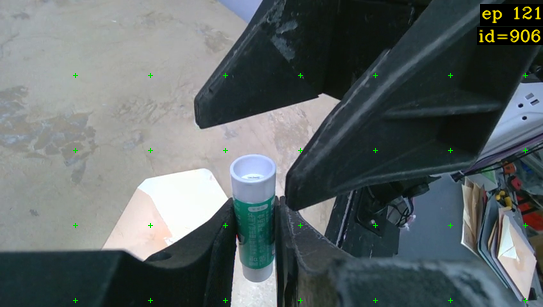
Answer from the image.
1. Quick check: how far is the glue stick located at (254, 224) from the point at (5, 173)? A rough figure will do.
Around 15 inches.
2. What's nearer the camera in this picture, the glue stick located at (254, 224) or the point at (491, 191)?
Going with the glue stick located at (254, 224).
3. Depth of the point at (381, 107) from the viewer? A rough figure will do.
I'd say 3 inches.
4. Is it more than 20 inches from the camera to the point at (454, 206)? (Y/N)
Y
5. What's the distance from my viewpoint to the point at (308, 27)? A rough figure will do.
5 inches, roughly.
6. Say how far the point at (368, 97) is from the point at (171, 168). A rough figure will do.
It comes to 16 inches.
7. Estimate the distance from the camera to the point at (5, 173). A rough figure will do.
Depth: 13 inches.
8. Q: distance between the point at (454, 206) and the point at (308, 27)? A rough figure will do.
~31 inches
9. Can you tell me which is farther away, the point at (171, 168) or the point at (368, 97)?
The point at (171, 168) is farther.
